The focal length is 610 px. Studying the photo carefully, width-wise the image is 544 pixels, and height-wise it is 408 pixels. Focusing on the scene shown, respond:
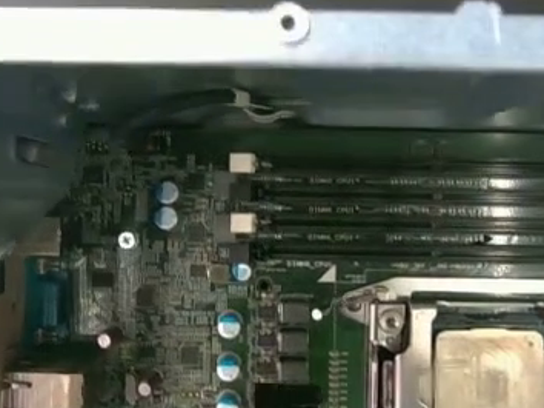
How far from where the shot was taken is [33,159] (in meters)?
0.142

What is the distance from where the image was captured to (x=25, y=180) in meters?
0.141

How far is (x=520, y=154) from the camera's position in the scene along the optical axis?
0.223 m

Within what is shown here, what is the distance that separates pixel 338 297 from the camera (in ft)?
0.732

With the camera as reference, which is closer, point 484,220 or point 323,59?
point 323,59

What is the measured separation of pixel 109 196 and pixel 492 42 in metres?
0.170

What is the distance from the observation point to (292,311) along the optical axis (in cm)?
21.6

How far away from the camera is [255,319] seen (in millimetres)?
222

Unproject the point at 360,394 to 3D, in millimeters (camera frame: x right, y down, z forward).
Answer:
(32, 68, 224)

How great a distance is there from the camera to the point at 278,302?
8.73 inches

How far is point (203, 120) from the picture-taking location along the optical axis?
0.215 m

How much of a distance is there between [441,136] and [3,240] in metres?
0.151

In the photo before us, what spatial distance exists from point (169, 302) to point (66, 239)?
43 millimetres

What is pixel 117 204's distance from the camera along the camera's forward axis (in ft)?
0.720

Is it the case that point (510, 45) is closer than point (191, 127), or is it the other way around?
point (510, 45)

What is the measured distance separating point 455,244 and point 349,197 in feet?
0.137

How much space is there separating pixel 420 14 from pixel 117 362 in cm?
18.3

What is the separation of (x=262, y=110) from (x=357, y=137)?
0.043 m

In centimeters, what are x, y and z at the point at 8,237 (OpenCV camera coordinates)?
(-6.7, 0.9, 15.2)

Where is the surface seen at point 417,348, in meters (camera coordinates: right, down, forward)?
(0.050, 0.050, 0.217)

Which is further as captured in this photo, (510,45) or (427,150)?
(427,150)
